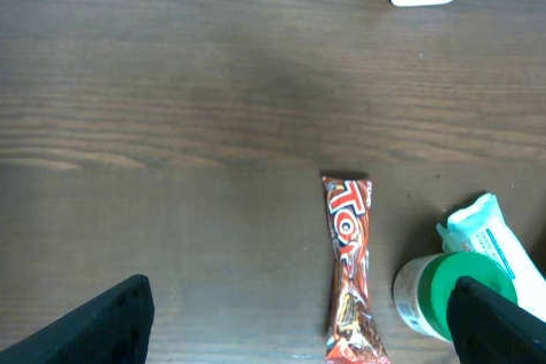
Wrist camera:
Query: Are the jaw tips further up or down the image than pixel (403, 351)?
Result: up
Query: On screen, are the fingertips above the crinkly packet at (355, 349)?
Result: yes
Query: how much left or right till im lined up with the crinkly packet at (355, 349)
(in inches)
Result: right 1.8in
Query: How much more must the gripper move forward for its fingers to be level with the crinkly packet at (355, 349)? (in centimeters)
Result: 12.8cm
